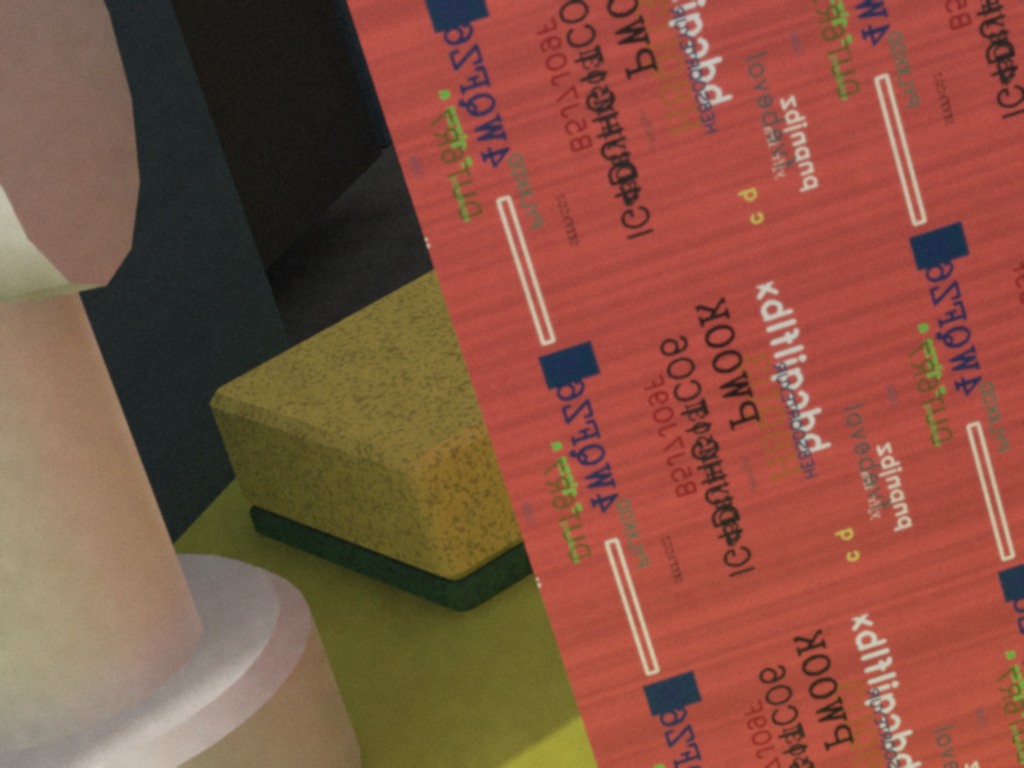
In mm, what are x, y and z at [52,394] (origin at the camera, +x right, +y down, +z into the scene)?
(-69, 2, 508)

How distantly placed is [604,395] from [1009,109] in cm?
6.8

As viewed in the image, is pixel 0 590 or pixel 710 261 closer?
pixel 710 261

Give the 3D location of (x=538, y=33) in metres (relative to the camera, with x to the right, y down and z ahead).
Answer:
(0.004, -0.047, 0.448)

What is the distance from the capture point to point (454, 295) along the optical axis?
46.0 centimetres

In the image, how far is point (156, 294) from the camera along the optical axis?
0.665 m

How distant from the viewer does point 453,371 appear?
0.619 meters

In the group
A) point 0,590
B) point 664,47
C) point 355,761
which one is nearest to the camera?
point 664,47

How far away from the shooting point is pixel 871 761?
1.623 ft

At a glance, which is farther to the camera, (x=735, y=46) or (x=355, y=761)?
(x=355, y=761)

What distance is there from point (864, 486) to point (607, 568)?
3.8 centimetres

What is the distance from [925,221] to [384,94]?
77 mm

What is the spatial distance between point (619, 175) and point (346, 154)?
32.8cm

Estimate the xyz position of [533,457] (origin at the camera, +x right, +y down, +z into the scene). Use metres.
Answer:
(0.003, 0.010, 0.471)

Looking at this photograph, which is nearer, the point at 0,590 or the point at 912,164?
the point at 912,164

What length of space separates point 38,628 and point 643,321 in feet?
0.369

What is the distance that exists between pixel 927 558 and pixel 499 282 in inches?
3.00

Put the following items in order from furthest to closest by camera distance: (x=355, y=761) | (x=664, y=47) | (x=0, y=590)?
1. (x=355, y=761)
2. (x=0, y=590)
3. (x=664, y=47)

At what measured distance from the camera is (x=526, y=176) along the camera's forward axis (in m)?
0.455

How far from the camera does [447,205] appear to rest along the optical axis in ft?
1.495

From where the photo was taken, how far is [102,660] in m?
0.520

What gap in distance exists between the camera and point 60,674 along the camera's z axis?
51.7 centimetres

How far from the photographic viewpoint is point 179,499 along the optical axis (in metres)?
0.667
